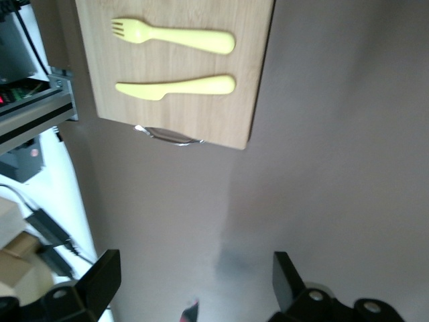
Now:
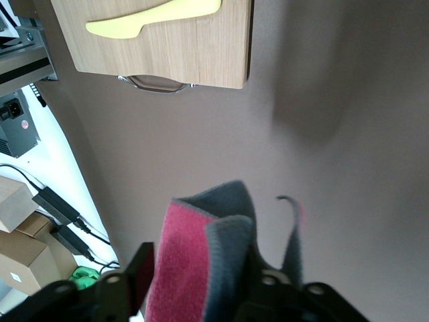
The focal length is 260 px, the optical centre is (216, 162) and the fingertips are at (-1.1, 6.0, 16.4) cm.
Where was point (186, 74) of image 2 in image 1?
[198, 132]
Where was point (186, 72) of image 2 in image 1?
[198, 131]
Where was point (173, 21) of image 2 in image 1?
[193, 94]
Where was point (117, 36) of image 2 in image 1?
[142, 97]
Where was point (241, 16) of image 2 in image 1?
[249, 98]
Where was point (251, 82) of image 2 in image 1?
[251, 145]
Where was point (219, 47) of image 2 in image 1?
[229, 117]
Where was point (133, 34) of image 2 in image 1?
[157, 98]
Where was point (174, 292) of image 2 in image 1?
out of view
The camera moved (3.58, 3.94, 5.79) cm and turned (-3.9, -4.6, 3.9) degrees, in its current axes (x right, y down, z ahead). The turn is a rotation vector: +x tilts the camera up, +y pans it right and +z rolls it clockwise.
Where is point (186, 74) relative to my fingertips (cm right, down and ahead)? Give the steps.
In image 1: (198, 132)
Lens distortion: small
With the camera's turn undone = (198, 132) rotated by (3.9, 4.6, -3.9) degrees = (216, 115)
Parallax in y = 115 - 74 = 41 px
Pixels from centre = 115 - 162 = -47 px
Depth = (focal length * move down - pixels from centre * move ahead) / parallax = (260 * 3.94 - (-47) * 5.79) / 41 = (1024.4 - (-272.13)) / 41 = 1296.53 / 41 = 31.6 cm
Right of the camera = (x - centre x) * depth / focal length = (186 - 216) * 31.6 / 260 = -3.6 cm
Down from the camera = (y - centre y) * depth / focal length = (74 - 162) * 31.6 / 260 = -10.7 cm
From the fingertips = (right, down, depth) - fingertips = (-3.6, -10.7, 31.6) - (-1.1, 6.0, 16.4) = (-2.5, -16.7, 15.2) cm
Between the fingers? no
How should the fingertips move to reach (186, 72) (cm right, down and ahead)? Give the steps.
In image 1: (198, 131)
Lens distortion: small
With the camera's turn undone = (198, 131) rotated by (3.9, 4.6, -3.9) degrees = (216, 114)
Parallax in y = 114 - 72 = 42 px
Pixels from centre = 114 - 162 = -48 px
Depth = (focal length * move down - pixels from centre * move ahead) / parallax = (260 * 3.94 - (-48) * 5.79) / 42 = (1024.4 - (-277.92)) / 42 = 1302.32 / 42 = 31.0 cm
Right of the camera = (x - centre x) * depth / focal length = (186 - 216) * 31.0 / 260 = -3.6 cm
Down from the camera = (y - centre y) * depth / focal length = (72 - 162) * 31.0 / 260 = -10.7 cm
From the fingertips = (right, down, depth) - fingertips = (-3.6, -10.7, 31.0) - (-1.1, 6.0, 16.4) = (-2.5, -16.7, 14.6) cm
Between the fingers? no
